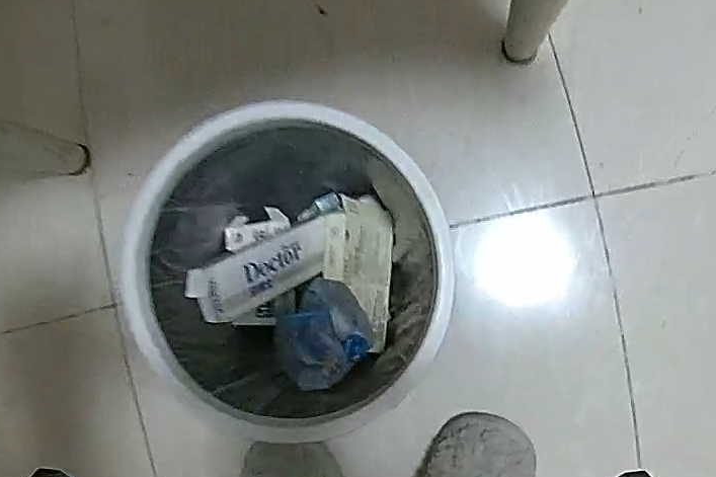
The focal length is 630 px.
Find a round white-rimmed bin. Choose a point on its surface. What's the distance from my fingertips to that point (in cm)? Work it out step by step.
Where the fingertips would meet: pixel (347, 468), depth ≈ 12.9 cm
Round white-rimmed bin: pixel (256, 155), depth ≈ 48.9 cm
Forward = object depth − fingertip depth = 48.9 − 12.9 = 36.0 cm
Right of the fingertips ≈ -6.9 cm
Down from the fingertips ≈ -14.9 cm
Straight-line distance = √(forward² + right² + down²) = √(36.0² + (-6.9)² + (-14.9)²) = 39.6 cm
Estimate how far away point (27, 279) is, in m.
0.754
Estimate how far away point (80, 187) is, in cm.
73.9
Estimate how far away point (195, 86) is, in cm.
71.2
